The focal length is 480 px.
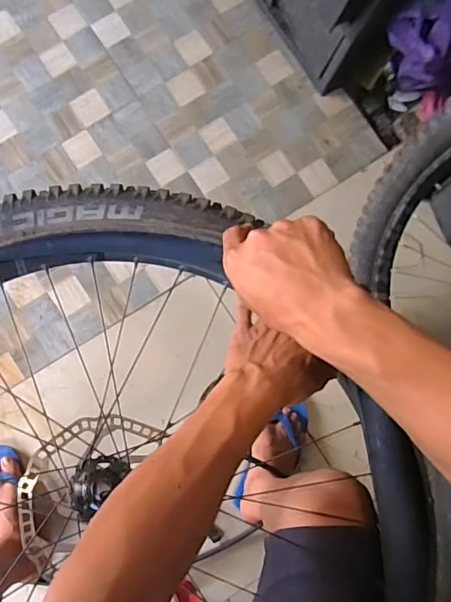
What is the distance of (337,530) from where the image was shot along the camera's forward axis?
1.513ft

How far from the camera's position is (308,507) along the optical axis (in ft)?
1.573

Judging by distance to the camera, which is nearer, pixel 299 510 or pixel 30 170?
pixel 299 510

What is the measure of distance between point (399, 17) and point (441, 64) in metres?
0.136

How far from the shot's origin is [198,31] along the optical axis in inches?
47.68

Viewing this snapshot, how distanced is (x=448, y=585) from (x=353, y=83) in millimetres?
1079

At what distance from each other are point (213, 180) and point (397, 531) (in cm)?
85.6

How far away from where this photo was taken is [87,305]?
3.289ft

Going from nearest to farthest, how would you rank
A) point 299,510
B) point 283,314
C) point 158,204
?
point 283,314, point 299,510, point 158,204

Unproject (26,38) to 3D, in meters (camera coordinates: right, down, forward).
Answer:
(-0.455, -0.548, 1.149)

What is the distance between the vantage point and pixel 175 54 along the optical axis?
3.928ft

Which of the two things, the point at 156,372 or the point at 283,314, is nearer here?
the point at 283,314

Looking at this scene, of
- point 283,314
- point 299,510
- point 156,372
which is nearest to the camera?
point 283,314

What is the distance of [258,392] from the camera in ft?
1.347

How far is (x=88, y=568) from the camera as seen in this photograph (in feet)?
0.817

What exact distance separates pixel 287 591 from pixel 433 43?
0.938m

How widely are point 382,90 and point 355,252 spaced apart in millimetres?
474

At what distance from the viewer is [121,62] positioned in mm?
1172

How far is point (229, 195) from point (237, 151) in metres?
0.101

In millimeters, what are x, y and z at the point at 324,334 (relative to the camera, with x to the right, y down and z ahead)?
(69, 33, 388)

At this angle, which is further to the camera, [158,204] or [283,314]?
[158,204]

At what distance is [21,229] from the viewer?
0.508 m

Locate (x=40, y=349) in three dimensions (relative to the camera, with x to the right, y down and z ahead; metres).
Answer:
(-0.392, 0.110, 0.956)
